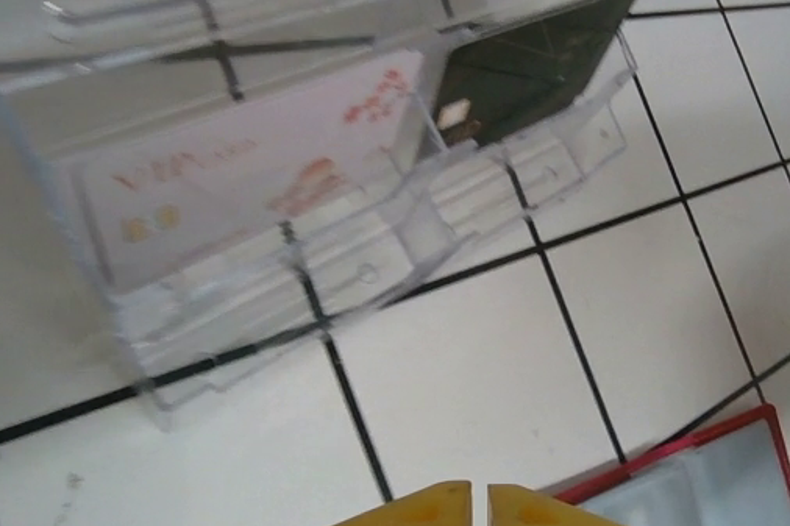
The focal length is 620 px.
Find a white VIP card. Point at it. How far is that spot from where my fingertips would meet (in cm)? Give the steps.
Where the fingertips would meet: pixel (480, 512), depth ~ 9.4 cm
White VIP card: pixel (170, 197), depth ~ 13.8 cm
Ahead = object depth - fingertip depth = 13.8 - 9.4 = 4.4 cm
Right of the fingertips ~ -6.9 cm
Down from the fingertips ~ -5.4 cm
Distance = sqrt(ahead**2 + right**2 + down**2) = sqrt(4.4**2 + (-6.9)**2 + (-5.4)**2) = 9.8 cm
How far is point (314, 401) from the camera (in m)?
0.200
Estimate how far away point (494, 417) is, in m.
0.232
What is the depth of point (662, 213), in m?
0.303
